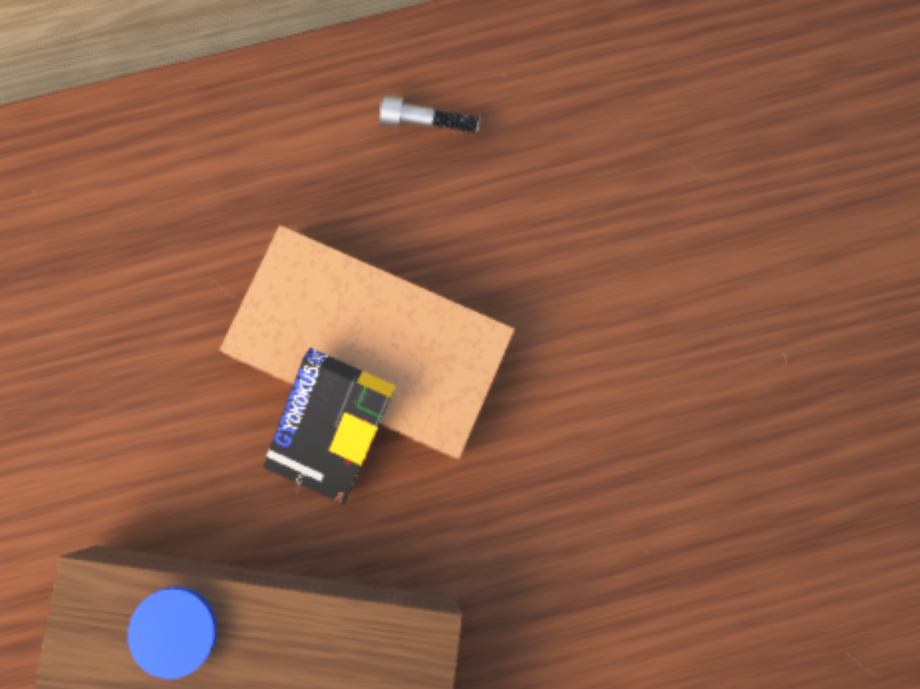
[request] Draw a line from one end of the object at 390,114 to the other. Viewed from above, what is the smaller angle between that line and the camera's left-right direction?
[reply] Around 9°.
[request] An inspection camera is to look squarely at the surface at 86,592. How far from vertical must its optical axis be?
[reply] Around 0°.
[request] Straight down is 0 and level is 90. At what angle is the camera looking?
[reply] Around 8°.
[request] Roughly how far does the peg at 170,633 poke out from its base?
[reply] Around 0.4 inches.
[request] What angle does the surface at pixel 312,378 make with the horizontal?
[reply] Around 38°.
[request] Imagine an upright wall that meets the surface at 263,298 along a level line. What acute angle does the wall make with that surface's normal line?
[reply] Around 0°.
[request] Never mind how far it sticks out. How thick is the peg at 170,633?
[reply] Around 1.5 inches.
